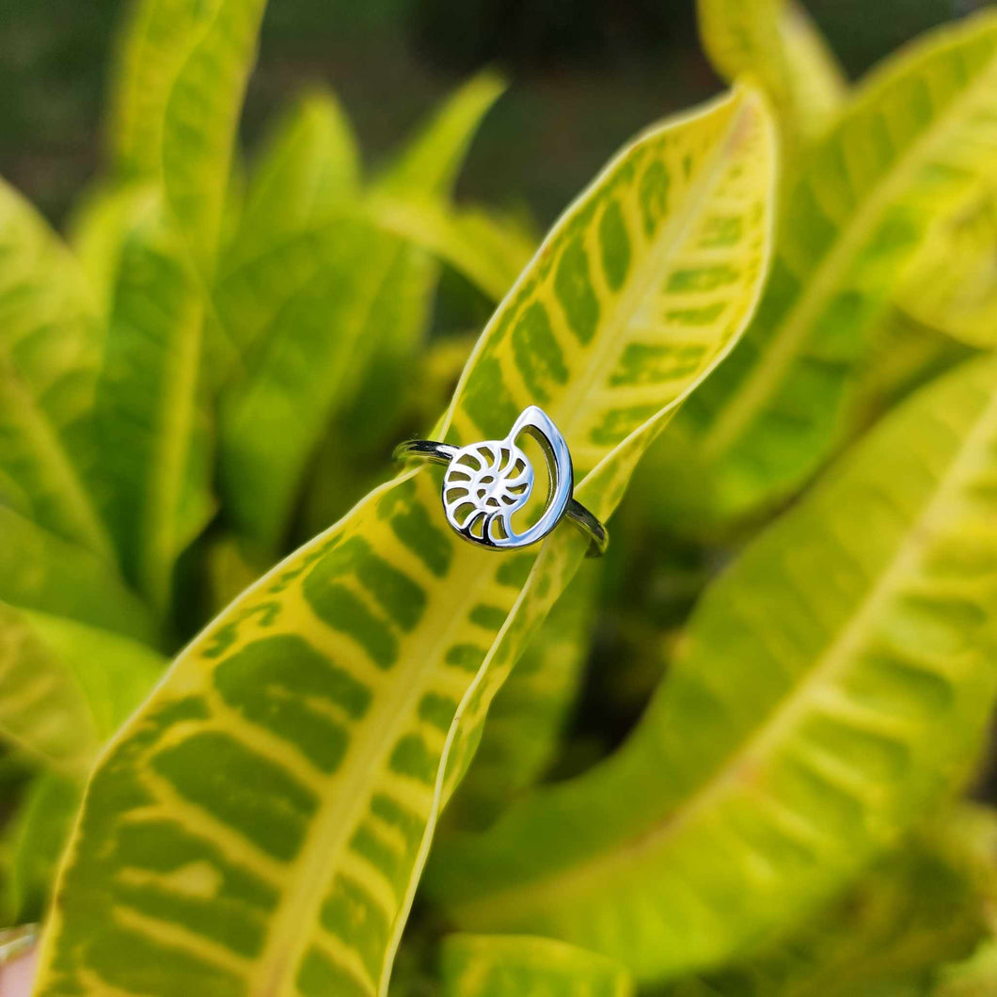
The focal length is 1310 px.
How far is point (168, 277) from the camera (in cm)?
16.6
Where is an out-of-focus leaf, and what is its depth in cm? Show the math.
Pixel: (327, 330)
Endpoints: (231, 517), (486, 75)
Apparent size = sqrt((486 - 231)^2 + (517 - 75)^2) = 510 px
True size ≈ 6.7 cm
Depth = focal length * true size / apparent size = 1310 * 6.7 / 510 = 17.2 cm
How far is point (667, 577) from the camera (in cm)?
20.2
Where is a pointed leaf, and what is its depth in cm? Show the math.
Pixel: (153, 404)
Endpoints: (153, 193), (160, 609)
Apparent size = sqrt((160 - 153)^2 + (609 - 193)^2) = 416 px
True size ≈ 5.4 cm
Depth = focal length * true size / apparent size = 1310 * 5.4 / 416 = 17.0 cm
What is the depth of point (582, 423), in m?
0.115
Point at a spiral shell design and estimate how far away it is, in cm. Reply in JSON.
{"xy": [486, 488], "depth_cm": 10.8}
